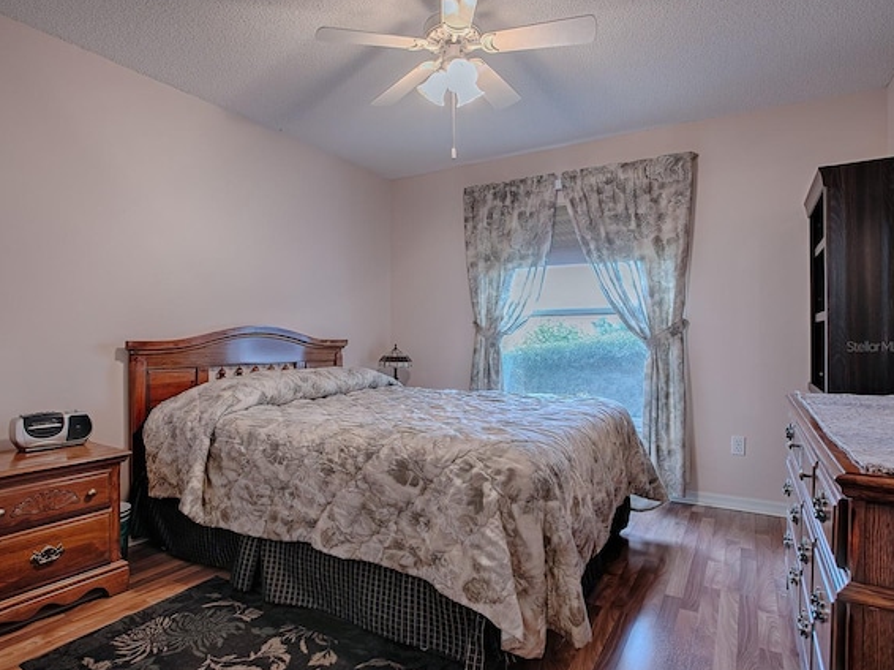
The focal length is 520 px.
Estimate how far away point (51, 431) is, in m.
2.299
